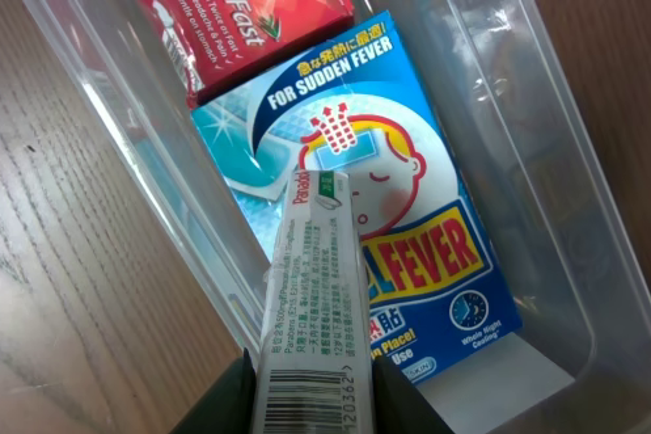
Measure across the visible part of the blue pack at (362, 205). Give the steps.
True size ≈ 16.9 cm
Endpoints: (288, 62), (446, 367)
Apparent size = √((446 − 288)² + (367 − 62)²) = 343 px
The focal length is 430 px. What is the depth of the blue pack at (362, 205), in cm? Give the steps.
Distance = focal length × true size / apparent size = 430 × 16.9 / 343 = 21.2 cm
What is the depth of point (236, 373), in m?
0.082
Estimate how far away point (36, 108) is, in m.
0.210
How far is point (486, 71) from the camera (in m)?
0.230
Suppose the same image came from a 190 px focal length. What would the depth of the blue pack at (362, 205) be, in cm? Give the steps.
Distance = focal length × true size / apparent size = 190 × 16.9 / 343 = 9.4 cm
